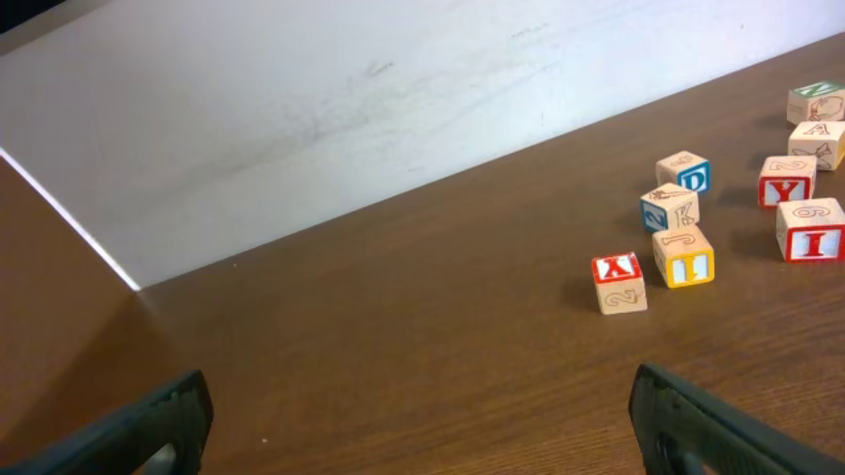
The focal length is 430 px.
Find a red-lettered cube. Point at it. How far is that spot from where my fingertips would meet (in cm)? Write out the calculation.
Where the fingertips would meet: pixel (419, 389), depth ≈ 9.5 cm
Red-lettered cube: pixel (618, 280), depth ≈ 29.4 cm
Ahead = object depth - fingertip depth = 29.4 - 9.5 = 19.9 cm
Right of the fingertips ≈ 13.5 cm
Down from the fingertips ≈ -0.5 cm
Straight-line distance = √(ahead² + right² + down²) = √(19.9² + 13.5² + (-0.5)²) = 24.1 cm
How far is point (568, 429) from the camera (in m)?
0.253
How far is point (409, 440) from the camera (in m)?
0.286
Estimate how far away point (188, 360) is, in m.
0.473
